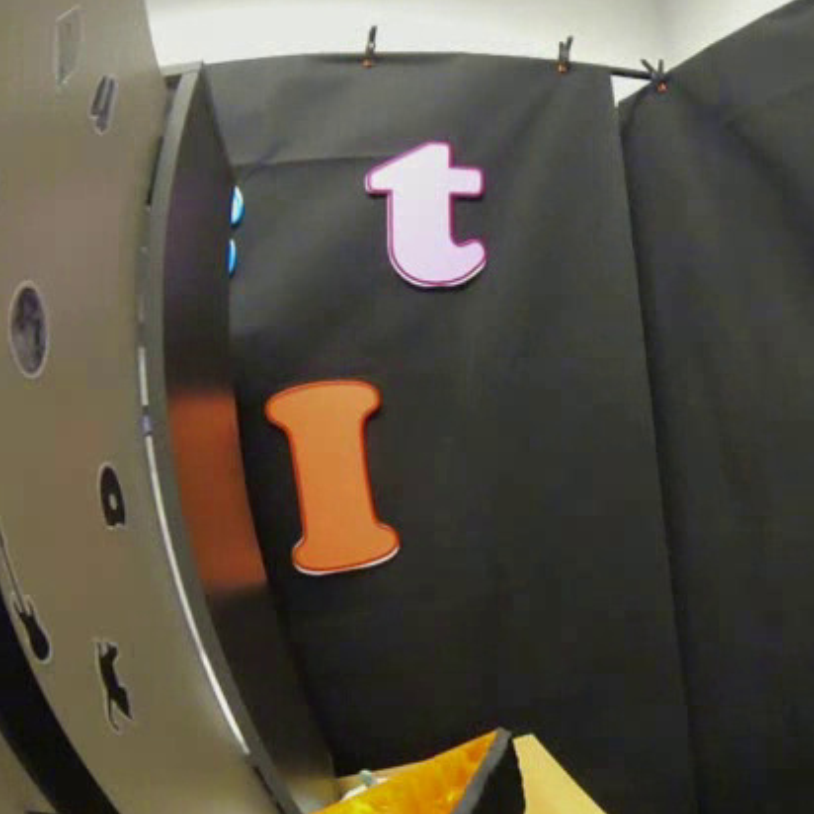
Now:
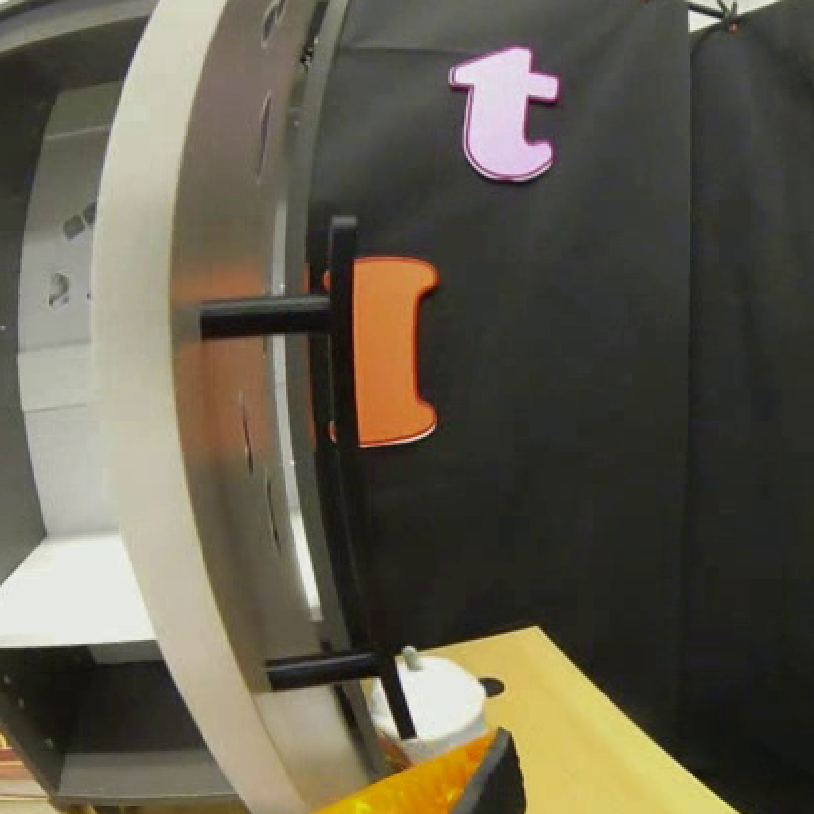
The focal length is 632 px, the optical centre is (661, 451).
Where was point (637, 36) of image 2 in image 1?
[560, 112]
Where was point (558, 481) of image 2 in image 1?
[539, 588]
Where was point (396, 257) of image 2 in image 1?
[332, 382]
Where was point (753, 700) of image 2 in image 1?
[777, 790]
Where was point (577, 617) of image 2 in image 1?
[569, 727]
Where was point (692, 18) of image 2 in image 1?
[617, 84]
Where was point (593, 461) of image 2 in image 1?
[574, 564]
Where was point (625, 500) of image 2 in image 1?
[615, 600]
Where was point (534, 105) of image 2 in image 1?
[458, 203]
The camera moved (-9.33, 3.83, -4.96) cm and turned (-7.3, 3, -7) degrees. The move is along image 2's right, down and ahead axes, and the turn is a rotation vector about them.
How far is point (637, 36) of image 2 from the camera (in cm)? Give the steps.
Same point in image 1: (560, 112)
Lens distortion: too large to triangulate
Depth by eye ≈ 91.9 cm
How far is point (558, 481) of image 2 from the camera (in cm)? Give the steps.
Same point in image 1: (539, 588)
Lens distortion: too large to triangulate
Depth by eye ≈ 100.5 cm
